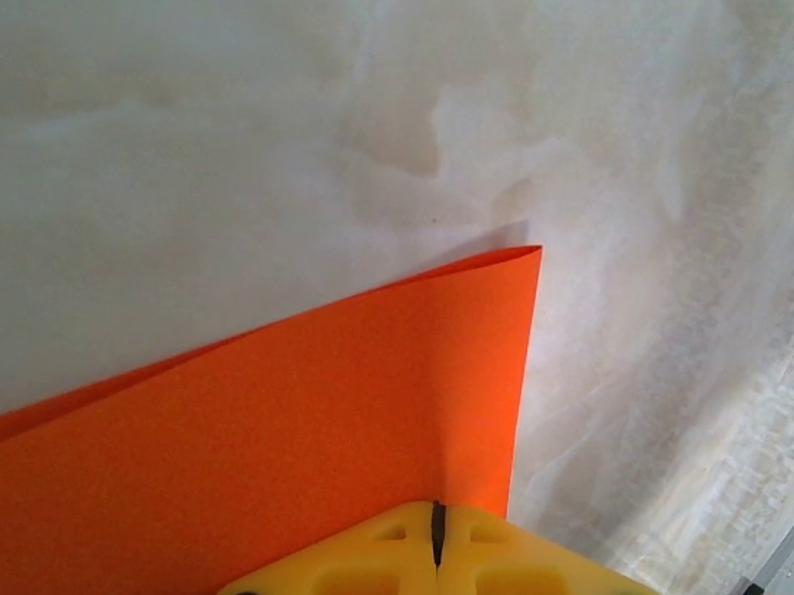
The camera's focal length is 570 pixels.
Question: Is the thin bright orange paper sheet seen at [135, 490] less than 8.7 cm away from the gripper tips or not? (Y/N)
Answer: Y

